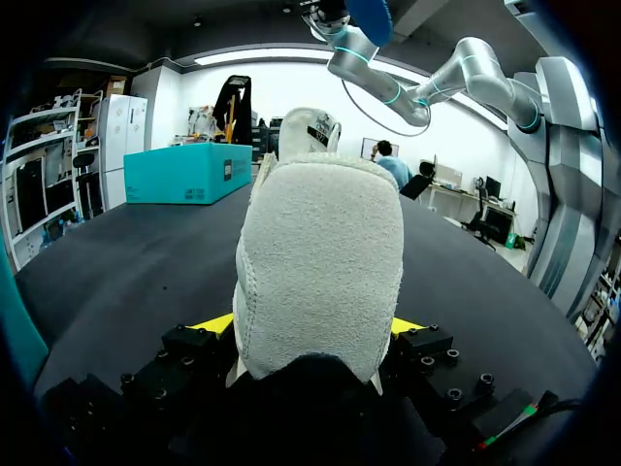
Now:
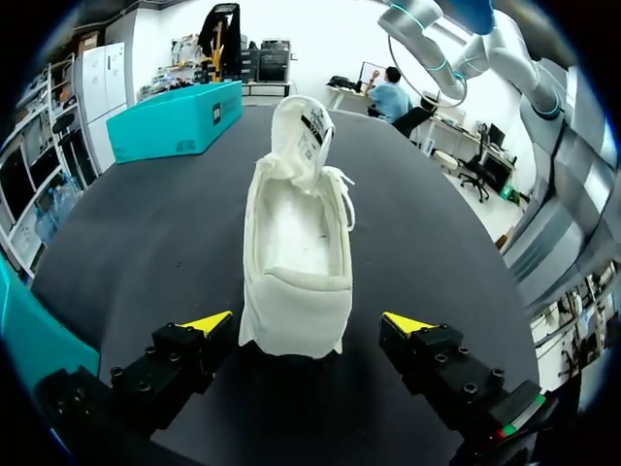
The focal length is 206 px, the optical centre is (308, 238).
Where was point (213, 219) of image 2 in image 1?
[213, 254]
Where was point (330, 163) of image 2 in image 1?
hidden
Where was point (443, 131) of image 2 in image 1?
[444, 197]
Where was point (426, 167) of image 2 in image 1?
[434, 219]
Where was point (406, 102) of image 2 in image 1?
[405, 172]
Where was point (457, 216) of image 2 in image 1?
[474, 253]
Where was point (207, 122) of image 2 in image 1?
[217, 175]
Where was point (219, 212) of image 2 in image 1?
[220, 248]
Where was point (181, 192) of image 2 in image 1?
[184, 230]
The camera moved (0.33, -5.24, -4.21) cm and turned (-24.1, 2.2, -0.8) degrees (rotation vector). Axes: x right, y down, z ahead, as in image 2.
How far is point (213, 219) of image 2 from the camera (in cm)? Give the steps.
Match in image 1: (213, 254)
Lens distortion: too large to triangulate
Estimated depth ≈ 25.7 cm
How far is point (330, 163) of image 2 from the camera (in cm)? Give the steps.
Match in image 1: hidden, so can't triangulate
Estimated depth ≈ 40.9 cm
